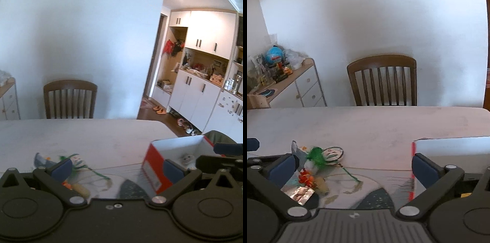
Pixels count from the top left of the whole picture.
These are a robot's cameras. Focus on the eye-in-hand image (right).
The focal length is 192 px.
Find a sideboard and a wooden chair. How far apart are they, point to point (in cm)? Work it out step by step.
Sideboard: pixel (294, 83), depth ≈ 116.2 cm
Wooden chair: pixel (382, 83), depth ≈ 127.7 cm
Offset in the image plane ≈ 56.7 cm
Depth offset = 127.7 - 116.2 = 11.5 cm
Total distance = sqrt(offset in the image plane^2 + depth offset^2) = sqrt(56.7^2 + 11.5^2) = 57.9 cm
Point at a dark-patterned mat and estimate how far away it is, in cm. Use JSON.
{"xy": [376, 197], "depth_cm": 38.4}
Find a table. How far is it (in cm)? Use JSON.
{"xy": [381, 123], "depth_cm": 61.5}
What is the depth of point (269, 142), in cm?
64.9
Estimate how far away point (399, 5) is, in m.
1.057
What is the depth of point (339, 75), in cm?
143.2
